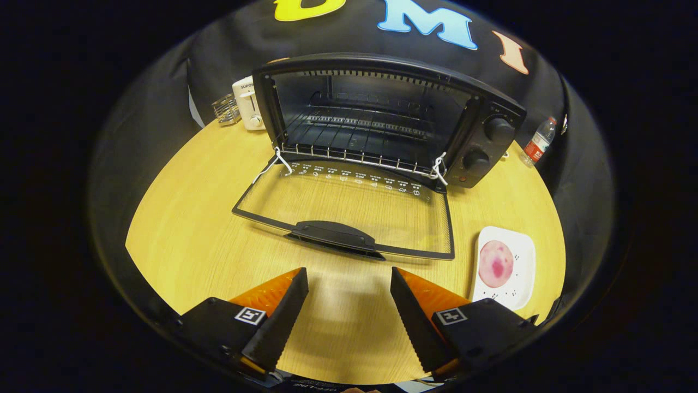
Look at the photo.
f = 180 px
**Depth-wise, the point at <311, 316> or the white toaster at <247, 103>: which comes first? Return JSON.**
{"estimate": "point at <311, 316>"}

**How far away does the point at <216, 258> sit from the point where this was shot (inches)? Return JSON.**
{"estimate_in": 7.1}

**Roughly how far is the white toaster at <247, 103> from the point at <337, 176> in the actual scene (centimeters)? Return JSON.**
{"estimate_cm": 28.0}

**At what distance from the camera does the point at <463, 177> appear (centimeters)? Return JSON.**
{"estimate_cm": 22.7}

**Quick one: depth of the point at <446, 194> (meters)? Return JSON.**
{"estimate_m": 0.242}

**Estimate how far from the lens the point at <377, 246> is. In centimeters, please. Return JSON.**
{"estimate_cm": 17.2}

